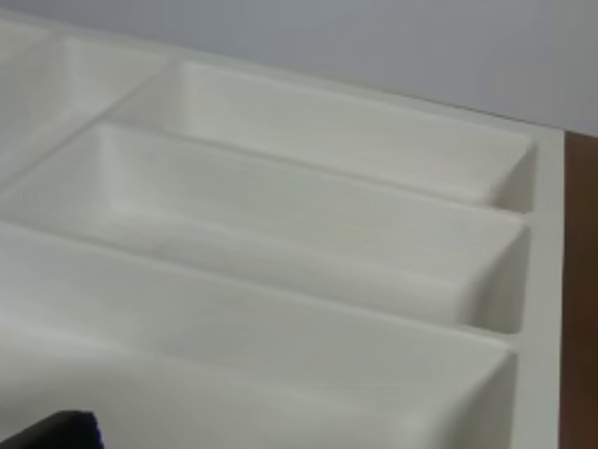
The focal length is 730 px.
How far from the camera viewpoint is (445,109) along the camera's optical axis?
0.486 meters

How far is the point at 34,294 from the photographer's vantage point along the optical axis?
1.146ft

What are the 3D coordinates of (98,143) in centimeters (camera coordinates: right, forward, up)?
(-10.6, 42.7, 4.5)

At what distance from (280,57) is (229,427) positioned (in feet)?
1.318

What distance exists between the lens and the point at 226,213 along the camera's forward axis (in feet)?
1.410

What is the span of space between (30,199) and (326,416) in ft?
0.585

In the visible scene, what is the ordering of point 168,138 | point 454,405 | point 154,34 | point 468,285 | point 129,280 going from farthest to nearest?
1. point 154,34
2. point 168,138
3. point 468,285
4. point 129,280
5. point 454,405

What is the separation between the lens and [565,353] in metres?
0.358

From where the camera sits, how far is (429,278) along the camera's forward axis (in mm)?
398

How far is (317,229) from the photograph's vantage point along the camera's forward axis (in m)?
0.413

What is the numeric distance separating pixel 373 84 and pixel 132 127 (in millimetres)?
263

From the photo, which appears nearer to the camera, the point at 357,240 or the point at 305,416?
the point at 305,416

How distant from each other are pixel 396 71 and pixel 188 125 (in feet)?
0.645

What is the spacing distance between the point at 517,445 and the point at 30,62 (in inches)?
15.40

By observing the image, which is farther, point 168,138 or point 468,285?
point 168,138

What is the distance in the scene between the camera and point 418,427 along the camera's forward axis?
31.1 cm

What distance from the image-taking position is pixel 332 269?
0.405 m

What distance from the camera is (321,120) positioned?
1.653ft

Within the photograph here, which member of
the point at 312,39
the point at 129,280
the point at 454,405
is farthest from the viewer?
the point at 312,39

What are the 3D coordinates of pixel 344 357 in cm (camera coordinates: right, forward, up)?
(2.0, 31.3, -5.5)

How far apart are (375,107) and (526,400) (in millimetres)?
272

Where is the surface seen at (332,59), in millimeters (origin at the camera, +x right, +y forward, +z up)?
(31, 632, 142)

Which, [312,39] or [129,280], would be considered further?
[312,39]
